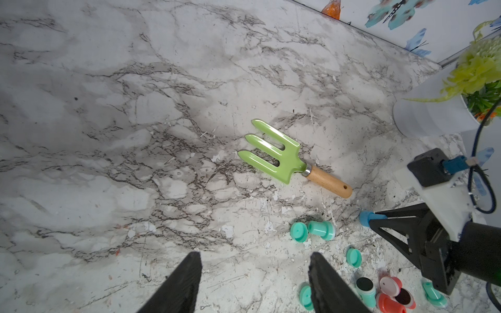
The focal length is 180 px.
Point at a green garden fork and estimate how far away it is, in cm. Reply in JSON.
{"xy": [291, 164], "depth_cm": 27.5}
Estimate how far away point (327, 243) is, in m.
0.281
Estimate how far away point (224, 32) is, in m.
0.282
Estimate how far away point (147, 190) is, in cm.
20.2
